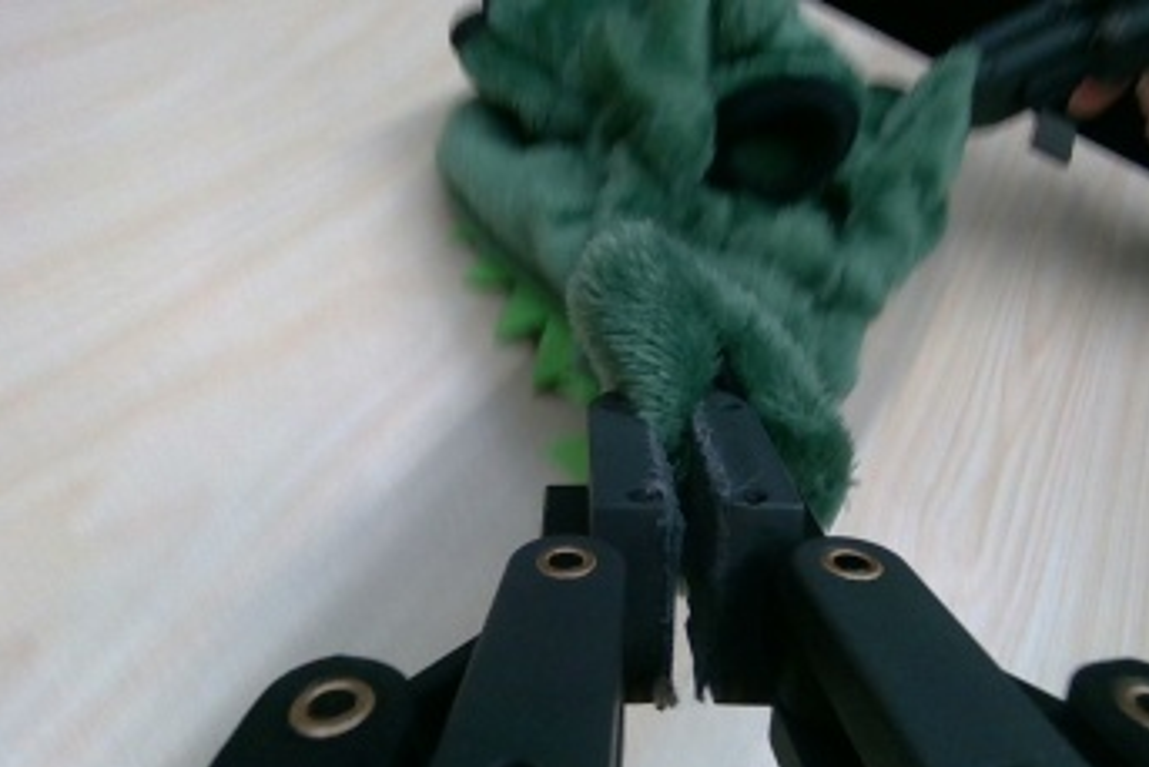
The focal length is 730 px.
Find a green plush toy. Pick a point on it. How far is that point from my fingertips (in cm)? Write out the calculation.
Where the fingertips would meet: at (661, 450), depth ≈ 11.4 cm
Green plush toy: at (705, 185), depth ≈ 19.0 cm
Ahead = object depth - fingertip depth = 19.0 - 11.4 = 7.6 cm
Right of the fingertips ≈ 1.8 cm
Down from the fingertips ≈ -6.4 cm
Total distance = √(ahead² + right² + down²) = √(7.6² + 1.8² + (-6.4)²) = 10.1 cm
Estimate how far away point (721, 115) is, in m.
0.189
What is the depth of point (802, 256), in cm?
18.2
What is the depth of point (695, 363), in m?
0.118
